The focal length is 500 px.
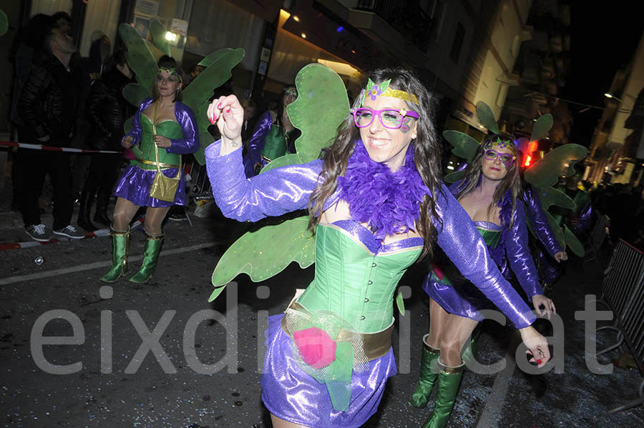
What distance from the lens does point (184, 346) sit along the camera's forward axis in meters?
3.82

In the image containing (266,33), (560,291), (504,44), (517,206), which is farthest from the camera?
(504,44)

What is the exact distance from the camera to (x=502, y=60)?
3014 cm

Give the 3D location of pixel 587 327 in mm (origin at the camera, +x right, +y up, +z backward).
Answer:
(3838, -1643, -7289)

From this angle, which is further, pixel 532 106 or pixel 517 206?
pixel 532 106

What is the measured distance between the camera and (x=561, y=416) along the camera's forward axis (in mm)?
4242

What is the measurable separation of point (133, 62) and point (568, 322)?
21.3 ft

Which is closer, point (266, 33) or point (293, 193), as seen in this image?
point (293, 193)

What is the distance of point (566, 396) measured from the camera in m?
4.67

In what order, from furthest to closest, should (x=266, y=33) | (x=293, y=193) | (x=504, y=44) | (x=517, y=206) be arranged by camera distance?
(x=504, y=44)
(x=266, y=33)
(x=517, y=206)
(x=293, y=193)

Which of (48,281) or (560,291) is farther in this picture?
(560,291)

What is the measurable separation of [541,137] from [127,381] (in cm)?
359

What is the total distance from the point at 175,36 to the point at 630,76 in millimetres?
48192

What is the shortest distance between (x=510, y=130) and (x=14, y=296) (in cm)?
2685

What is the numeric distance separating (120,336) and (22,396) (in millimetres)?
941

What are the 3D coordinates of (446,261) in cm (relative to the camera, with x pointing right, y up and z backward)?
(88, -33, -357)

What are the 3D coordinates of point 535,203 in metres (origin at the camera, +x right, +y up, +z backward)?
(1.79, 0.09, -4.22)

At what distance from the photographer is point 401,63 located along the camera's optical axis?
19.0 meters

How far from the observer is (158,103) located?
459 cm

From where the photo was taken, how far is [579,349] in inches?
243

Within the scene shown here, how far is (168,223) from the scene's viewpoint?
7.32m

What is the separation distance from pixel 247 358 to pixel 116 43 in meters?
6.97

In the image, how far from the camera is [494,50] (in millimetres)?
27750
